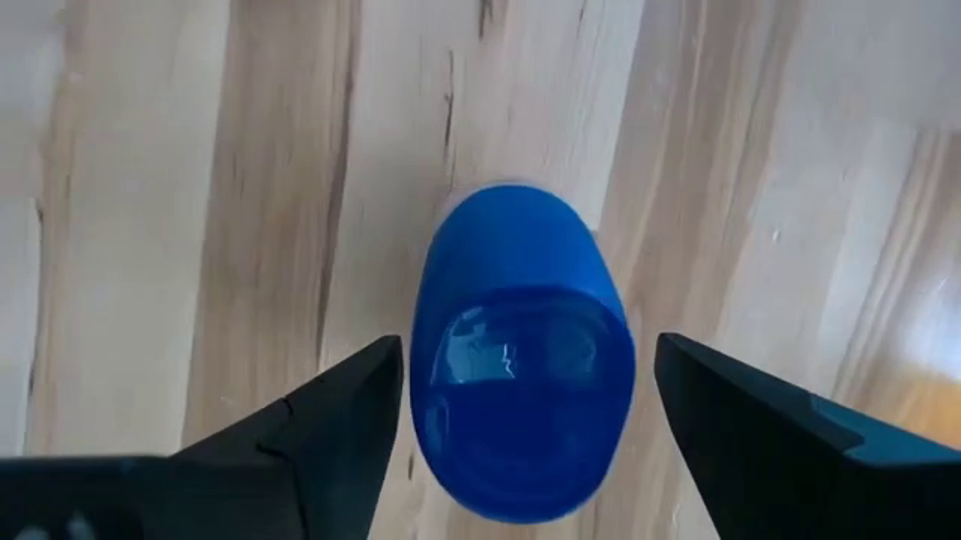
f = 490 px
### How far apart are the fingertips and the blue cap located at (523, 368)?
Something like 21 millimeters.

